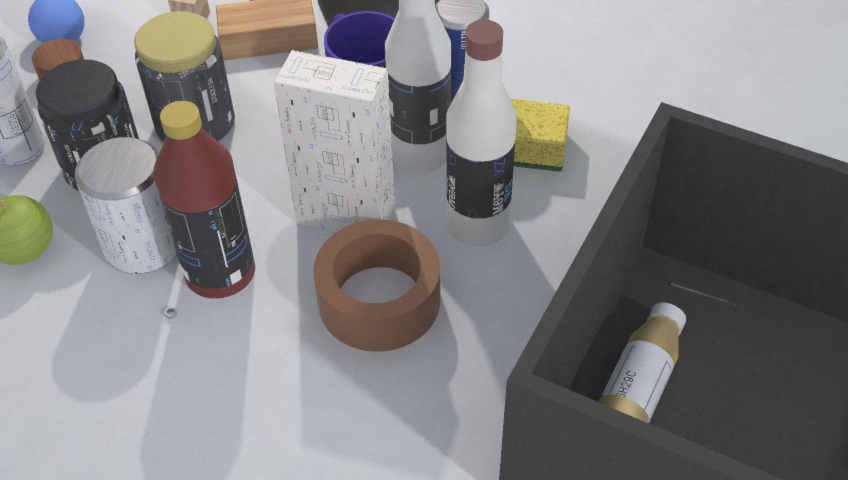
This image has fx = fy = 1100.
Question: Straight-line distance, the jar located at (82,111) to the bottle located at (646,363)?
1: 90 centimeters
2: 54 centimeters
Answer: 2

Question: Estimate the real-world distance between the spot at pixel (28,45) and the block located at (265,27).
1: 13 centimeters
2: 55 centimeters
3: 27 centimeters
Answer: 3

Question: From the spot at pixel (403,161), how far is the spot at pixel (253,184)?
1: 15 centimeters
2: 8 centimeters
Answer: 1

Question: depth of the spot at pixel (403,161)
1: 24 centimeters
2: 51 centimeters
3: 12 centimeters
4: 108 centimeters
Answer: 4

Question: How far away does the block located at (265,27) sit from the point where this was shot?
1: 118 centimeters
2: 258 centimeters
Answer: 1

Question: Depth ordering question: the spot at pixel (55,318) in front of the spot at pixel (28,45) relative to the camera?
1: No
2: Yes
Answer: 2

